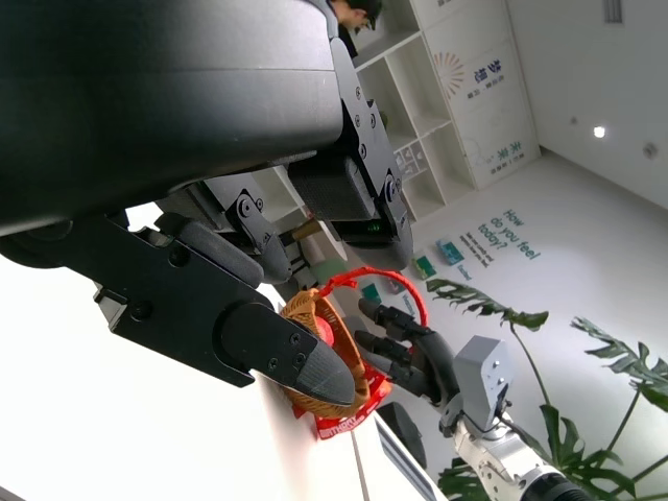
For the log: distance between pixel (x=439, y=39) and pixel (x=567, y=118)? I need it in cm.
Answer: 124.3
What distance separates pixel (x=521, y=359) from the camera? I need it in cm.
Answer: 275.0
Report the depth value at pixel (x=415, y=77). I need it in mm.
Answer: 3748
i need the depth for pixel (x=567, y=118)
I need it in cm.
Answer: 339.6
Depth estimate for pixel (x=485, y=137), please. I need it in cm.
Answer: 389.3
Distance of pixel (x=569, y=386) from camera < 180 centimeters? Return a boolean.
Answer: False
